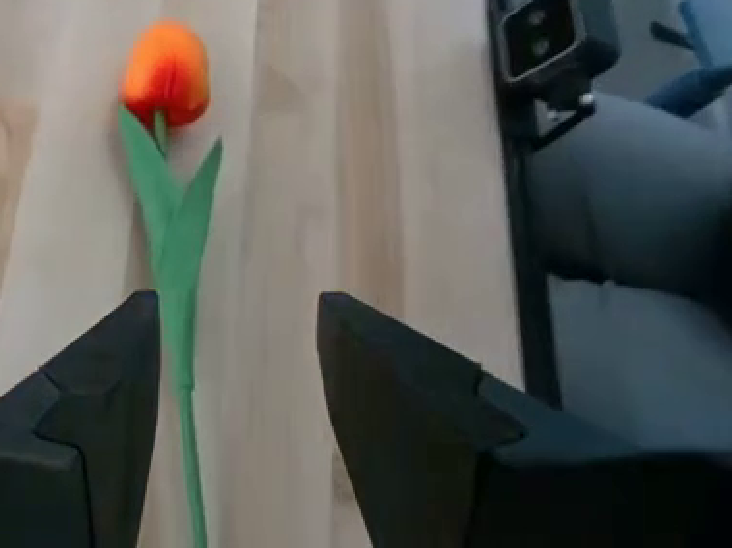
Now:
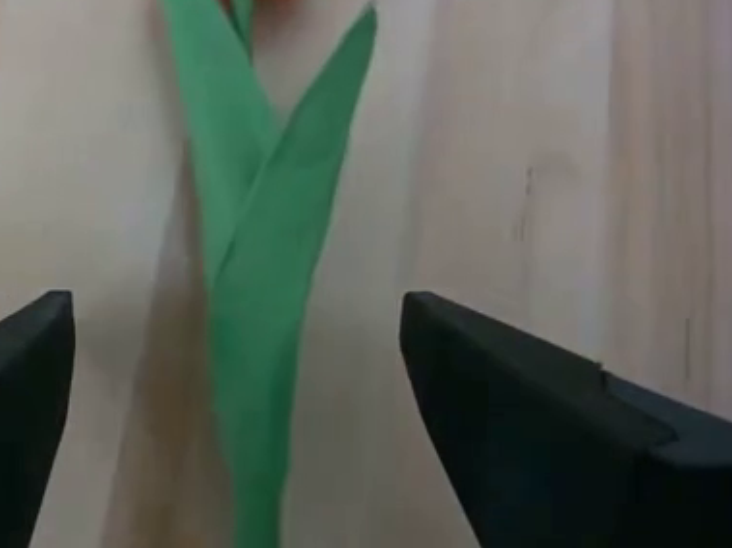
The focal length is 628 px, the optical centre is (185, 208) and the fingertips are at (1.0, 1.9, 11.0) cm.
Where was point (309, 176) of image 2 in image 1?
[196, 220]
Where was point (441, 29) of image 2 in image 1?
[254, 146]
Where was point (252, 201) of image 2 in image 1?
[170, 230]
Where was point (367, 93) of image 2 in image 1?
[220, 180]
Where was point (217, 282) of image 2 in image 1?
[157, 270]
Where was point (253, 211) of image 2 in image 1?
[171, 235]
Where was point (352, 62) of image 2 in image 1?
[212, 166]
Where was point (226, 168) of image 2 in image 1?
[159, 215]
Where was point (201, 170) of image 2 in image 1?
[147, 217]
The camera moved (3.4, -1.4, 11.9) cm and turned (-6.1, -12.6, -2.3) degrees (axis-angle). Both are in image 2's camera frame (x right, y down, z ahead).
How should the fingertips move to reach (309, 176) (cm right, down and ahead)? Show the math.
Same point in image 1: (196, 220)
Lens distortion: small
With the camera's turn undone = (196, 220) rotated by (6.1, 12.6, 2.3) degrees = (338, 155)
Disparity in x = 338 - 309 = 29 px
Pixels from centre = 338 - 185 = 153 px
Depth = (focal length * move right - pixels from centre * move ahead) / disparity = (628 * 3.4 - 153 * 11.9) / 29 = (2135.2 - 1820.7) / 29 = 314.5 / 29 = 10.8 cm
Right of the camera = (x - centre x) * depth / focal length = (309 - 185) * 10.8 / 628 = 2.1 cm
Down from the camera = (y - centre y) * depth / focal length = (176 - 208) * 10.8 / 628 = -0.6 cm
Offset = (right, down, depth) - fingertips = (2.1, -0.6, 10.8) - (1.0, 1.9, 11.0) = (1.1, -2.5, -0.2) cm
Would the fingertips close on that exact spot? no
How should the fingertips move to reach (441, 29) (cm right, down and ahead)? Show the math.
Same point in image 1: (254, 146)
Lens distortion: small
With the camera's turn undone = (254, 146) rotated by (6.1, 12.6, 2.3) degrees = (406, 78)
Disparity in y = 78 - 29 = 49 px
Pixels from centre = 78 - 208 = -130 px
Depth = (focal length * move down - pixels from centre * move ahead) / disparity = (628 * (-1.4) - (-130) * 11.9) / 49 = (-879.2 - (-1547)) / 49 = 667.8 / 49 = 13.6 cm
Right of the camera = (x - centre x) * depth / focal length = (441 - 185) * 13.6 / 628 = 5.5 cm
Down from the camera = (y - centre y) * depth / focal length = (29 - 208) * 13.6 / 628 = -3.9 cm
Offset = (right, down, depth) - fingertips = (5.5, -3.9, 13.6) - (1.0, 1.9, 11.0) = (4.5, -5.8, 2.6) cm
Would the fingertips close on that exact spot? no
